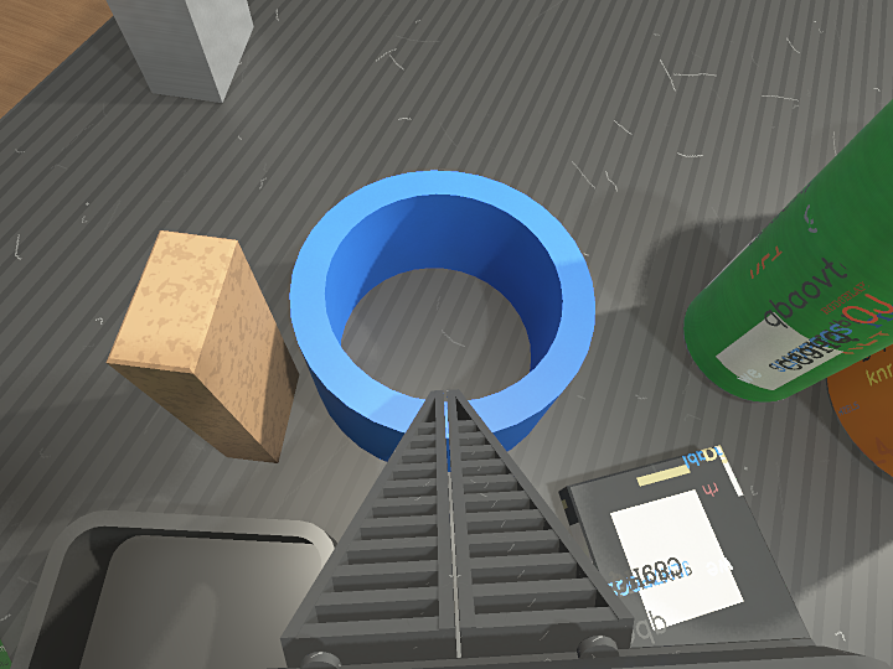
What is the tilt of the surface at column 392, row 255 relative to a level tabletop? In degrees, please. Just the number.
90
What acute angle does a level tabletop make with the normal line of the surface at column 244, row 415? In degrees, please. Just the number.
0
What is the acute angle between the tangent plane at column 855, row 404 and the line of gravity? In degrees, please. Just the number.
0
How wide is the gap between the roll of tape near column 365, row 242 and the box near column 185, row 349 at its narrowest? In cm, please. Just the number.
0.5
